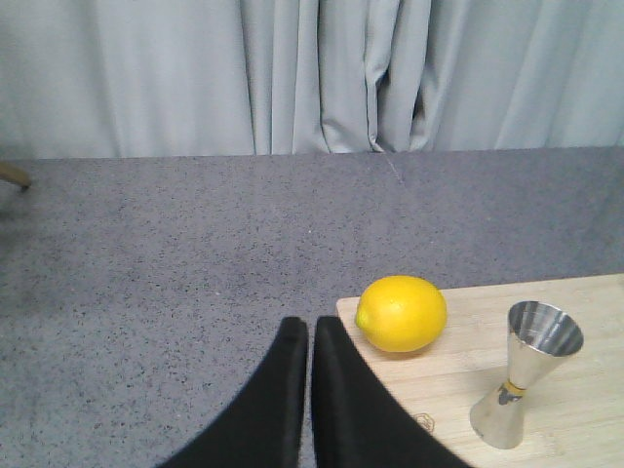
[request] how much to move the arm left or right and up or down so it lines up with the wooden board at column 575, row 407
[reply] right by 22 centimeters, down by 22 centimeters
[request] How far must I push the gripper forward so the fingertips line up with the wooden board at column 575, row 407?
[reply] 22 centimeters
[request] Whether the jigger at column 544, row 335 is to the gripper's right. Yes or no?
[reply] yes
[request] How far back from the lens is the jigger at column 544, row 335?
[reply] 33 centimeters
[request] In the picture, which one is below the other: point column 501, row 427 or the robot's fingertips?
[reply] point column 501, row 427
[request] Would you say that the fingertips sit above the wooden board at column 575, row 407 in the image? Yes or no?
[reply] yes
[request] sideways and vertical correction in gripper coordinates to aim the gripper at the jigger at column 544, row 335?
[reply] right by 16 centimeters, down by 12 centimeters
